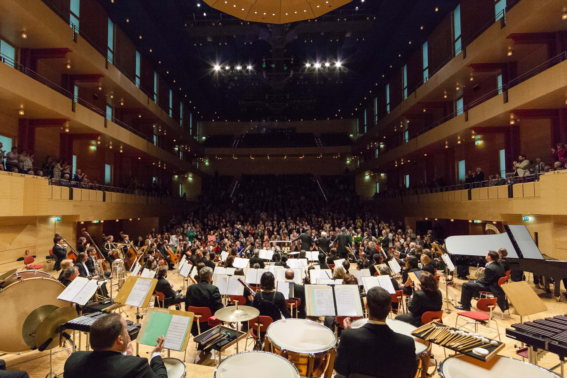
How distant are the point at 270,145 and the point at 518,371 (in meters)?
25.3

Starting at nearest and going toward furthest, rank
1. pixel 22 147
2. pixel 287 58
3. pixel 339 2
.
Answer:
pixel 339 2 → pixel 22 147 → pixel 287 58

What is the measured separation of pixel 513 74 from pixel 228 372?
14865mm

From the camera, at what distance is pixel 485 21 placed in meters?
12.8

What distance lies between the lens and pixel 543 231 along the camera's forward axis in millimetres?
9870

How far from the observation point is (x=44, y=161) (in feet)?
36.3

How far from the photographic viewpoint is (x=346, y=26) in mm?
14299

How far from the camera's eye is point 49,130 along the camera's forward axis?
11.4 m

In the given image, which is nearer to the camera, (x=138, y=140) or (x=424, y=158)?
(x=138, y=140)

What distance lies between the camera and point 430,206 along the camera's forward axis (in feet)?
51.5

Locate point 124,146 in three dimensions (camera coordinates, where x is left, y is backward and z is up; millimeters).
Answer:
(8194, -14925, 2177)

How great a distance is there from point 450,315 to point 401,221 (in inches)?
521

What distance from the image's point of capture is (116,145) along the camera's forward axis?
577 inches

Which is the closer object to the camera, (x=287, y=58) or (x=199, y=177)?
(x=287, y=58)

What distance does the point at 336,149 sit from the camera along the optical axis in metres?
27.3

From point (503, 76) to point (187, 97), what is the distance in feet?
66.5

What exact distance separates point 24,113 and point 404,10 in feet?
52.7

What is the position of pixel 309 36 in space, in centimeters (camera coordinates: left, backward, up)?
(-128, -1623, 797)

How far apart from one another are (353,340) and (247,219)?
1641cm

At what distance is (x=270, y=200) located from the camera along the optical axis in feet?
71.7

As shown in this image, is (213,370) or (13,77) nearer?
(213,370)

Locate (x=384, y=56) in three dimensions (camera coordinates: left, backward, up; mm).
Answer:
(-5831, -18438, 7712)

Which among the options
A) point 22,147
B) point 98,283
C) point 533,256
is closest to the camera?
point 98,283
